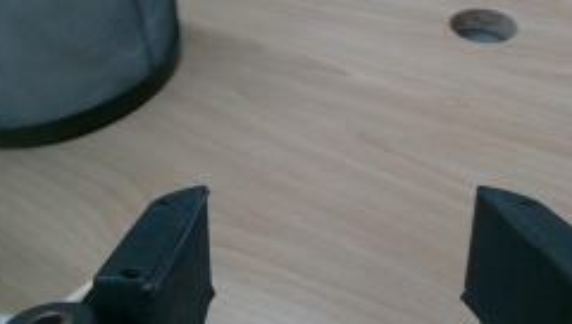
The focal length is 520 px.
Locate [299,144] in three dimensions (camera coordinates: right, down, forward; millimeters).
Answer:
(8, -11, 322)

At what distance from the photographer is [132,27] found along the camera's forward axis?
0.321 meters

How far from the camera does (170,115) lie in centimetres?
35.0

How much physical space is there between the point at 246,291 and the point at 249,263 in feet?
0.055

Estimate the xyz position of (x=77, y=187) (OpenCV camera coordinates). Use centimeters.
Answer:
(-12.3, 1.5, 30.7)

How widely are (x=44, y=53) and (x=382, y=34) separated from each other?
238mm

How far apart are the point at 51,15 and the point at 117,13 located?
0.126ft

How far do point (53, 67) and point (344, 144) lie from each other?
0.575ft

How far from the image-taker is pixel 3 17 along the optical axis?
0.899 ft

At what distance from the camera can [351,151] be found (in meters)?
0.314

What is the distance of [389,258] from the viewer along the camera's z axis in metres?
0.257

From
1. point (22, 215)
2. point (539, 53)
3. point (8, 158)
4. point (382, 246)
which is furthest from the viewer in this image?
point (539, 53)

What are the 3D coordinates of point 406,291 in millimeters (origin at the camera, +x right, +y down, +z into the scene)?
(57, 62, 242)

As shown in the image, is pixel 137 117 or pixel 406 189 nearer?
pixel 406 189

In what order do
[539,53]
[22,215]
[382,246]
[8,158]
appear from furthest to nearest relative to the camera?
[539,53], [8,158], [22,215], [382,246]

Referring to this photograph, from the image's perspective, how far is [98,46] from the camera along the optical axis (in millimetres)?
310

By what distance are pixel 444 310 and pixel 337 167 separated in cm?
10.5

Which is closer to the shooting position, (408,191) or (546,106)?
(408,191)

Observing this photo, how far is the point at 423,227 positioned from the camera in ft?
0.882

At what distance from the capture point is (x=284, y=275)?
10.01 inches

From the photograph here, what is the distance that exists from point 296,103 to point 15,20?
169 mm

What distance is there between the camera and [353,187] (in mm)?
292
